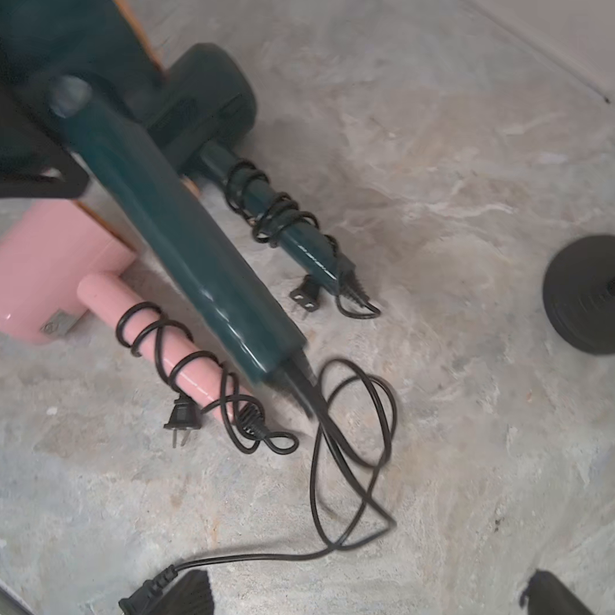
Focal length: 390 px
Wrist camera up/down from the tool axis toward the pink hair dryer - up
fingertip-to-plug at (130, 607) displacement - 7.8 inches to the left, then 8.8 inches down, then 5.6 inches forward
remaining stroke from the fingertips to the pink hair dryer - 9.6 inches
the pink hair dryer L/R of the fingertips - left
